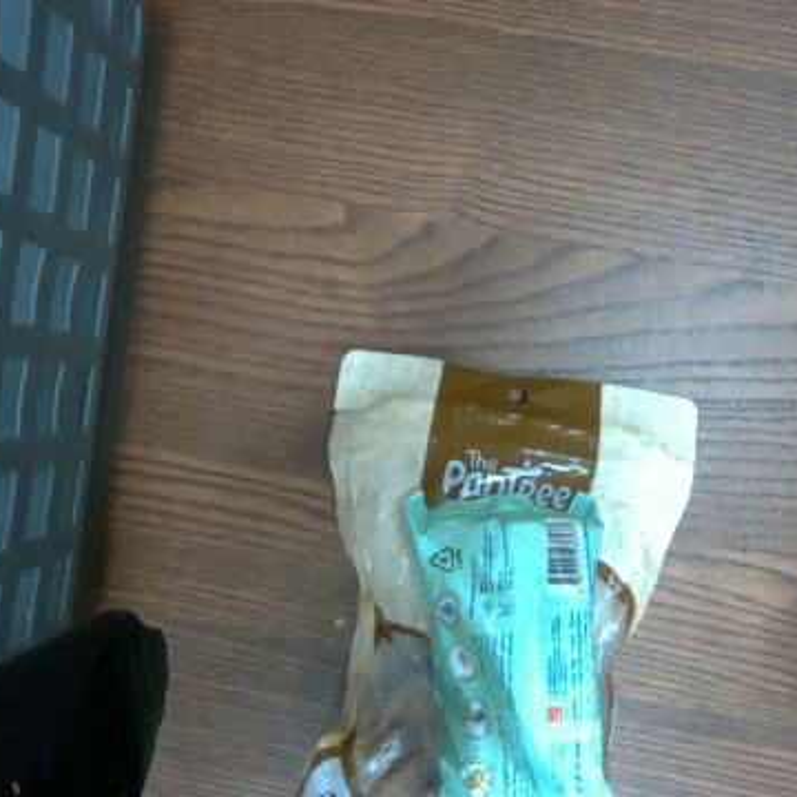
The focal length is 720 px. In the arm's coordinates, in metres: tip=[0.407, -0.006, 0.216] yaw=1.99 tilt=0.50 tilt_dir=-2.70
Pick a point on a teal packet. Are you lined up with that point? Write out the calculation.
Teal packet: at (505, 550)
Going straight down, the gripper lands at: (501, 507)
Offset right in the image ≈ 0.002 m
Offset up in the image ≈ -0.015 m
Image right, in the arm's axes = (cos(yaw), sin(yaw)) = (cos(1.99), sin(1.99)) = (-0.407, 0.913)
Image up, in the arm's axes = (-sin(yaw), cos(yaw)) = (-0.913, -0.407)
Move = offset right * image right + offset up * image up = 0.002 * (-0.407, 0.913) + (-0.015) * (-0.913, -0.407) = (0.013, 0.008) m
Goal = tip + move = (0.407, -0.006) + (0.013, 0.008) = (0.420, 0.002) m
Distance to move = sqrt(0.013^2 + 0.008^2) = 0.015 m
Lined up (within 0.02 m)? 0.015 < 0.02, so yes
